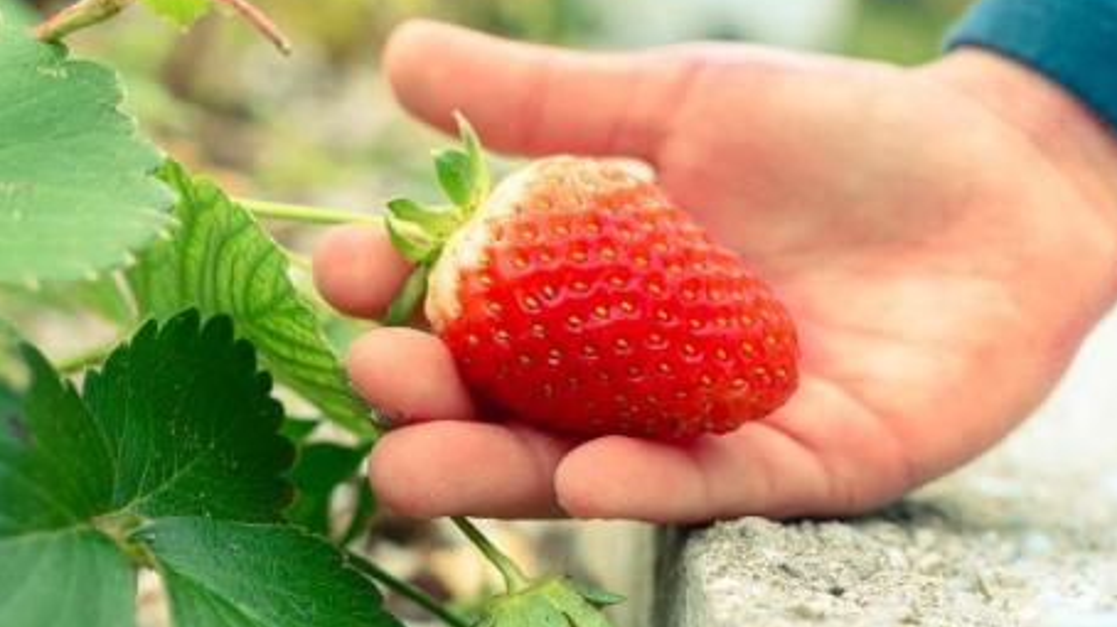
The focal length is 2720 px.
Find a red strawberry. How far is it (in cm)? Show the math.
Location: (599, 306)
Edge pixels: (394, 220), (793, 384)
Span in the image = √((793 - 394)² + (384 - 220)²) = 431 px
True span ≈ 5.2 cm
Depth = focal length · true span / span in the image = 2720 · 5.2 / 431 = 32.8 cm
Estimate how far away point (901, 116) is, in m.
0.380
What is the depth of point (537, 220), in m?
0.323
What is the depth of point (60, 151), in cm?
28.7
